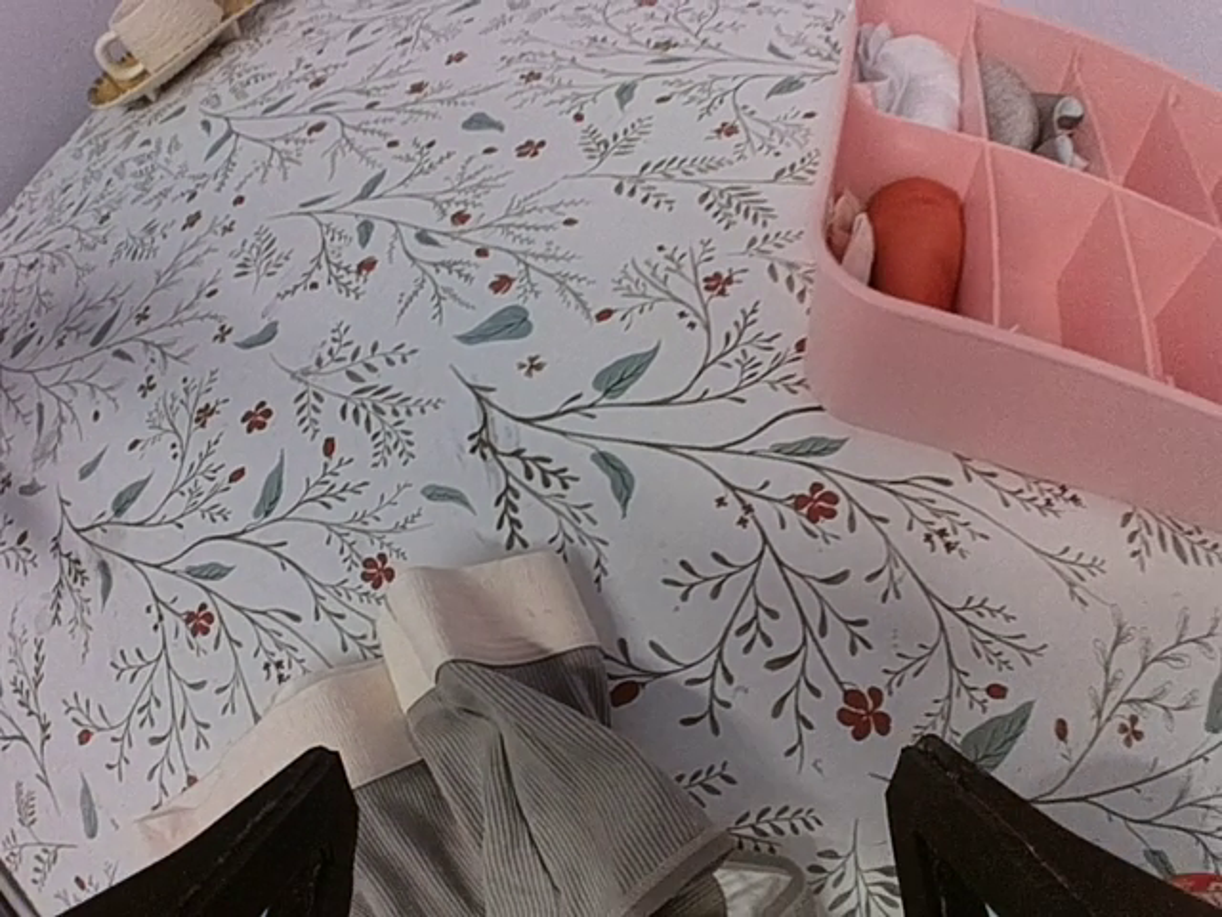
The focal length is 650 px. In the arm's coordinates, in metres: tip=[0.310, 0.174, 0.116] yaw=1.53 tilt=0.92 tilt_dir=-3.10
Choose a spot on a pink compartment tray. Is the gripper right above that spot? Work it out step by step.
Pink compartment tray: pixel (1075, 367)
Going straight down, the gripper lands at: (654, 774)
Gap right in the picture ~ 0.125 m
Gap up in the picture ~ 0.089 m
Picture right, in the arm's axes = (cos(yaw), sin(yaw)) = (cos(1.53), sin(1.53)) = (0.041, 0.999)
Picture up, in the arm's axes = (-sin(yaw), cos(yaw)) = (-0.999, 0.041)
Move = gap right * picture right + gap up * picture up = 0.125 * (0.041, 0.999) + 0.089 * (-0.999, 0.041) = (-0.084, 0.129) m
New position = tip + move = (0.310, 0.174) + (-0.084, 0.129) = (0.226, 0.303) m
Distance to move = sqrt((-0.084)**2 + 0.129**2) = 0.154 m
Lined up (within 0.02 m)? 0.154 >= 0.02, so no
